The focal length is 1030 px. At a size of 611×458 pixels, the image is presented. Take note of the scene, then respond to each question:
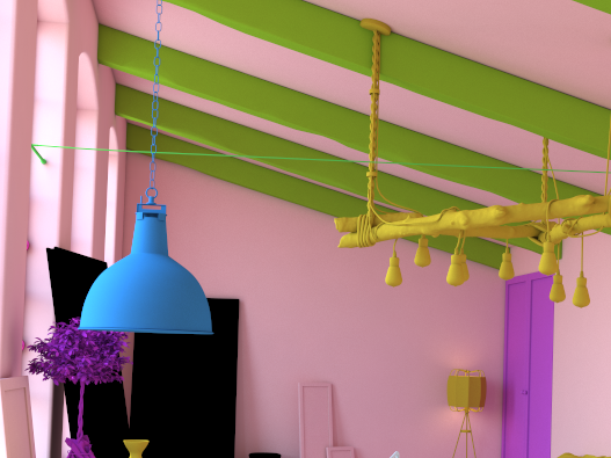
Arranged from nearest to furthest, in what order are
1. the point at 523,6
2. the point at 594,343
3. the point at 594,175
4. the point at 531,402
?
the point at 523,6
the point at 594,175
the point at 594,343
the point at 531,402

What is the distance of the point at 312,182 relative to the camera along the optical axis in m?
11.9

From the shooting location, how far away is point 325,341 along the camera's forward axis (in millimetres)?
11848

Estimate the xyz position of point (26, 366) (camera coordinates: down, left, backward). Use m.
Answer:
(0.83, 1.67, -6.21)

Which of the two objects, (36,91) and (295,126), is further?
(295,126)

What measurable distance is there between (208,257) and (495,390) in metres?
3.72

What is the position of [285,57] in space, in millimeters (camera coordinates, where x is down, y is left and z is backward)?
(-1235, 138, -7583)

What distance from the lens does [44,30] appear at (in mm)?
6450

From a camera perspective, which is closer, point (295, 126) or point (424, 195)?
point (295, 126)

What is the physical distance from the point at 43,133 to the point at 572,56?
3.17m

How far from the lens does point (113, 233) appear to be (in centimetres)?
1069

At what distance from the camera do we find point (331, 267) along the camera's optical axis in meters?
12.0

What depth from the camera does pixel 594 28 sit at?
5417mm

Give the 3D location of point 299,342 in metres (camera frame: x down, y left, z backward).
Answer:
(1.31, 0.07, -11.81)

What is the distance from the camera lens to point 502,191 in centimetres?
844

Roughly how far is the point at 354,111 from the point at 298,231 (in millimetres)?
3737

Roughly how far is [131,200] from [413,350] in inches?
144

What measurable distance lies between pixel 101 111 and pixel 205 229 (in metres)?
3.34

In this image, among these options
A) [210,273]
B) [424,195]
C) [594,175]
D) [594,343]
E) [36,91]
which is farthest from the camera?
[210,273]

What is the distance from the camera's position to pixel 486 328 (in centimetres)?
1207

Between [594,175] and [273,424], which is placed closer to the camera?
[594,175]

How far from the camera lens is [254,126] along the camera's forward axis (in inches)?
396

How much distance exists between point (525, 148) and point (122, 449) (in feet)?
12.3
